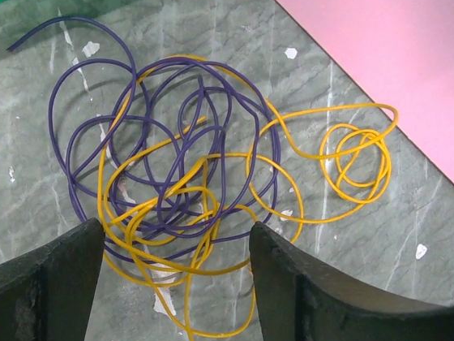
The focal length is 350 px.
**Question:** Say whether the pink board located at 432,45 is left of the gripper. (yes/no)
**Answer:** No

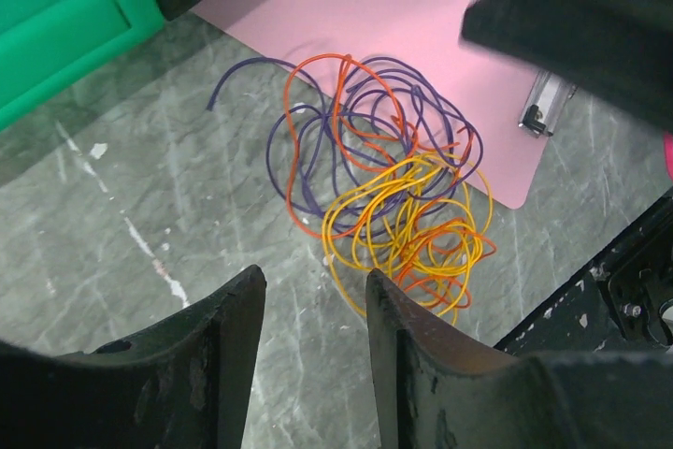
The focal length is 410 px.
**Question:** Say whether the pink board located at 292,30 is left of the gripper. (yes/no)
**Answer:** Yes

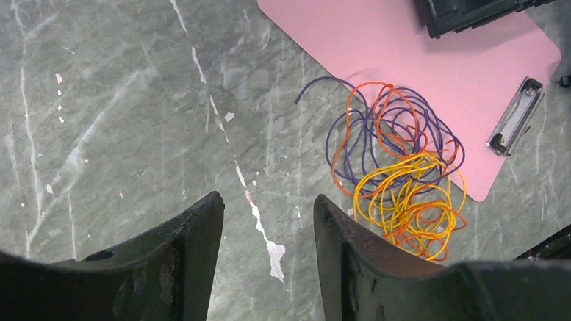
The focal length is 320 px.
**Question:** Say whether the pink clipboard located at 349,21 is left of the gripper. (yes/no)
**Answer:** No

